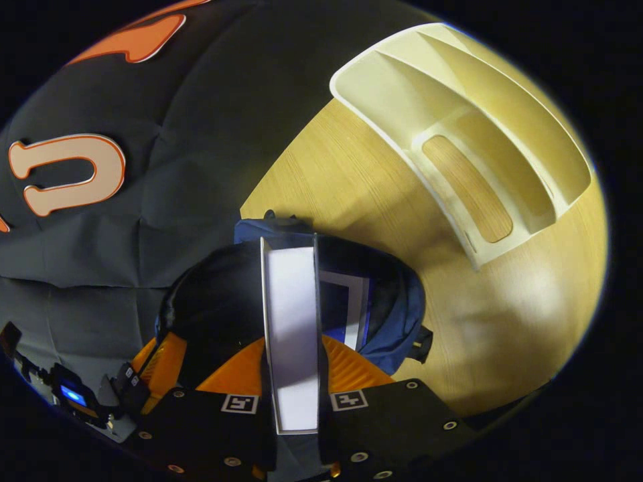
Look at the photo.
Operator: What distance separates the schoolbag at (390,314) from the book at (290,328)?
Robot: About 203 millimeters
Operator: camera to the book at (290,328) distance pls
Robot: About 120 millimeters
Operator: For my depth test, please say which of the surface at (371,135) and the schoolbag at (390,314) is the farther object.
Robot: The surface at (371,135)
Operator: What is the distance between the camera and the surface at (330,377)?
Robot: About 84 millimeters
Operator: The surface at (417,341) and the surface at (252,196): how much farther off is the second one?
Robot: About 346 millimeters
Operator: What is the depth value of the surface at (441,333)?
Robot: About 266 millimeters
